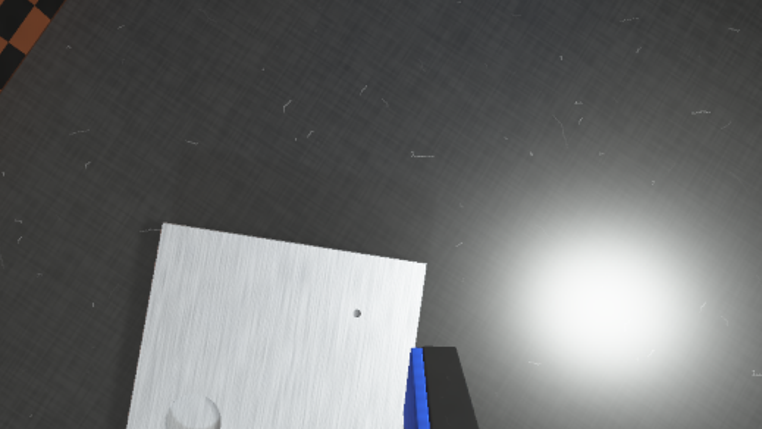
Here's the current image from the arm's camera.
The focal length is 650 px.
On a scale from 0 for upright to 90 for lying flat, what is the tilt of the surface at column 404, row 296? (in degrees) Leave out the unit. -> 90
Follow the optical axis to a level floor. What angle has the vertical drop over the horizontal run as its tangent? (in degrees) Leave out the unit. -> 83
